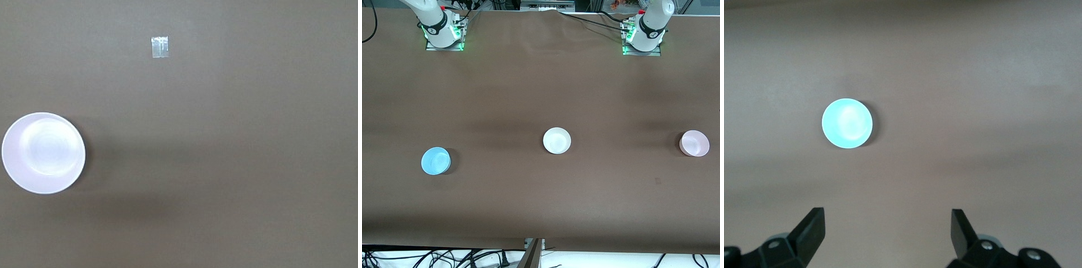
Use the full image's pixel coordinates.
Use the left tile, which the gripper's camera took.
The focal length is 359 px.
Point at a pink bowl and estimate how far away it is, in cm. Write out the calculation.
Pixel: (44, 154)
Edges: (1, 153), (86, 153)
Size in pixels = 86 - 1 = 85 px
Actual size ≈ 12.6 cm
Depth = focal length · actual size / size in pixels = 359 · 12.6 / 85 = 53.2 cm
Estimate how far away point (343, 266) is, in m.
0.615
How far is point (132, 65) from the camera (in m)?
0.536
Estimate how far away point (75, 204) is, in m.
0.580
